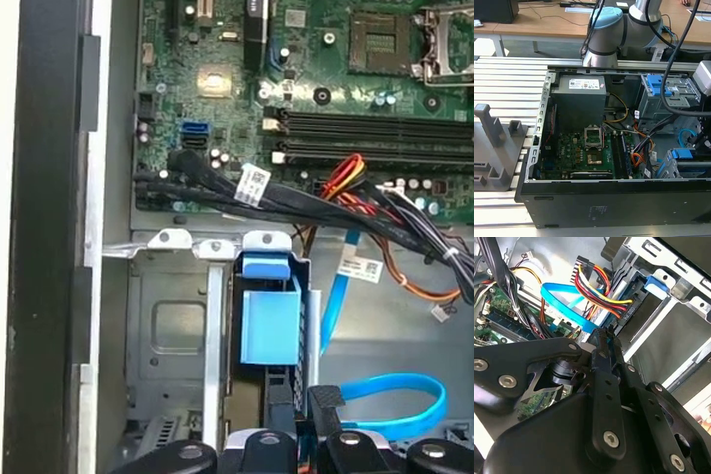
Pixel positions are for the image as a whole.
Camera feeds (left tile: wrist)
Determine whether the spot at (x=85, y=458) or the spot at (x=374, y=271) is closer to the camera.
the spot at (x=85, y=458)
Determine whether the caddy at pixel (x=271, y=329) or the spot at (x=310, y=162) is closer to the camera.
the caddy at pixel (x=271, y=329)
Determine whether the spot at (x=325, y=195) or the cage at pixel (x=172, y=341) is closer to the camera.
the spot at (x=325, y=195)
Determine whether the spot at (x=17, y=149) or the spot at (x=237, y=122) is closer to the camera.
the spot at (x=17, y=149)
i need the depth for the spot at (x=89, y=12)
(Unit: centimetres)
~15.8 cm
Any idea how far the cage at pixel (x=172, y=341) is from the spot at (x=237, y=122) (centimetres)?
~15.3 cm
